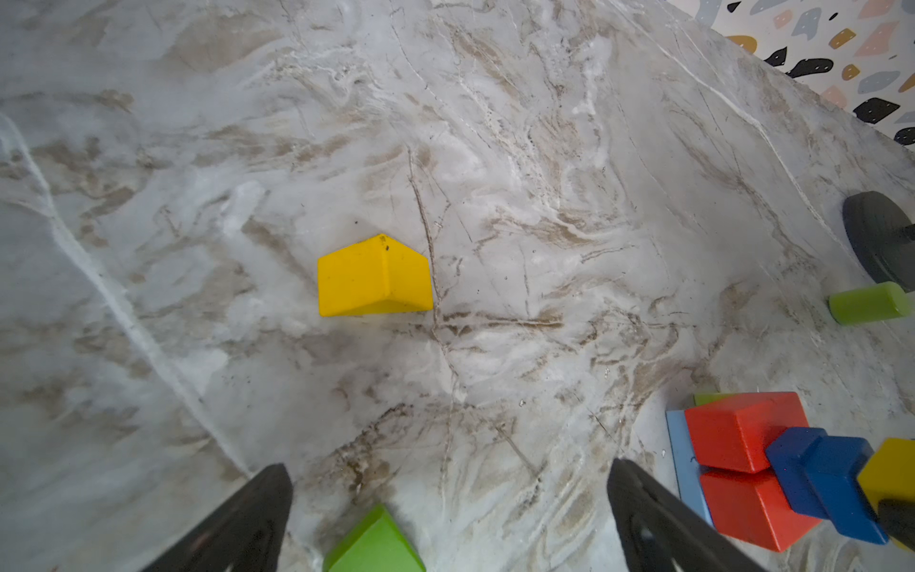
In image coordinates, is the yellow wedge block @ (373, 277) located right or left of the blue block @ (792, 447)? left
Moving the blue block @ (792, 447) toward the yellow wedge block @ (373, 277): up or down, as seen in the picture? up
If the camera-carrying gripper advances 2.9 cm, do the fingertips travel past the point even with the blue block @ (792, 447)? Nope.
